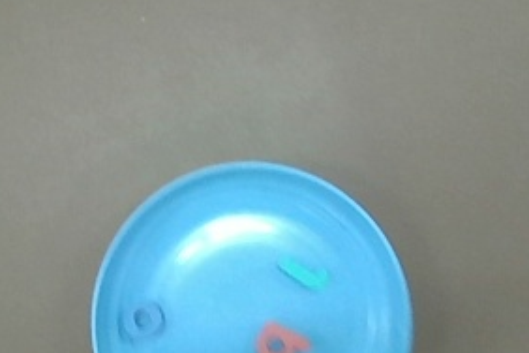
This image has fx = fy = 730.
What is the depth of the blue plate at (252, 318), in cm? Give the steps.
Actual size ≈ 19.7 cm
Edges: (92, 325), (411, 325)
Size in the image = 411 − 92 = 319 px
Depth = focal length × actual size ÷ size in the image = 730 × 19.7 ÷ 319 = 45.1 cm
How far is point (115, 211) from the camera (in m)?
0.48
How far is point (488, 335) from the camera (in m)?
0.47
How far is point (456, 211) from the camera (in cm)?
47.6
